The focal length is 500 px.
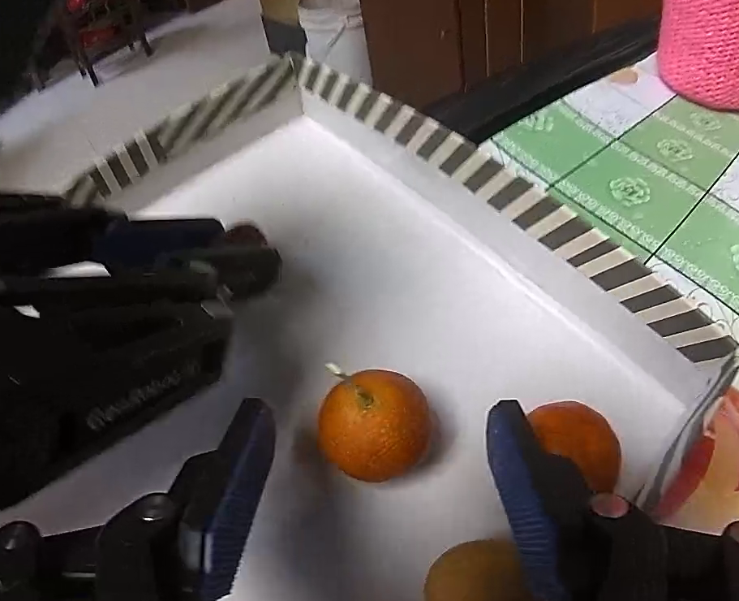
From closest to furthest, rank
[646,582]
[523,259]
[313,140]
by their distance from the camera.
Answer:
[646,582] → [523,259] → [313,140]

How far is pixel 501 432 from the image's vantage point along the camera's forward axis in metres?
0.104

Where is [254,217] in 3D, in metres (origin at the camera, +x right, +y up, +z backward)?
(-0.048, 0.034, -0.202)

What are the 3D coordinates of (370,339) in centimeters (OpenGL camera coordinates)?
(0.0, -1.3, -16.5)

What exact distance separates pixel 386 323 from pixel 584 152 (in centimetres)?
14.3

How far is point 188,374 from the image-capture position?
0.331ft

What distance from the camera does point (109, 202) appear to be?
0.193 metres

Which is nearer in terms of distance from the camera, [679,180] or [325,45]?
[679,180]

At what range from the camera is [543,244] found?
0.160m

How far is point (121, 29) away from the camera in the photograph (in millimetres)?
2578

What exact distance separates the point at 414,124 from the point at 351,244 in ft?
0.171

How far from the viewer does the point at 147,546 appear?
0.213ft

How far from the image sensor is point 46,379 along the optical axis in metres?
0.066

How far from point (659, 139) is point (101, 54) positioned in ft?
10.970

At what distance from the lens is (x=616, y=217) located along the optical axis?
197 mm

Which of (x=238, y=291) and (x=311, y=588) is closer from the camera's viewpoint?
(x=311, y=588)

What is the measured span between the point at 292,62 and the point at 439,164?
3.56 inches

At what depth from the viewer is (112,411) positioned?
0.078 metres

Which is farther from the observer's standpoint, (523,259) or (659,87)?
(659,87)

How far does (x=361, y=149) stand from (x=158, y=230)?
0.099 meters

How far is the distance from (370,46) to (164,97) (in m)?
1.103

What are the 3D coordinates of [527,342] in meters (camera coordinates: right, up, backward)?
(0.052, -0.014, -0.158)

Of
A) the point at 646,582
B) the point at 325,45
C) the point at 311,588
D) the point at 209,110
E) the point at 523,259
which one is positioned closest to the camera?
the point at 646,582
